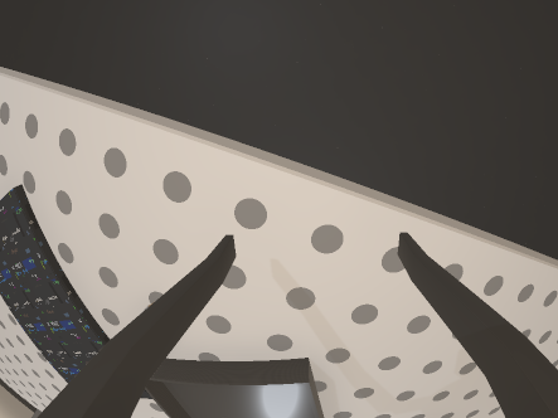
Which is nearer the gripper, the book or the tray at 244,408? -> tray
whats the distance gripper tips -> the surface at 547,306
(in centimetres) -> 25.5
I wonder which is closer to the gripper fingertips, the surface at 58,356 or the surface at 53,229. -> surface at 53,229
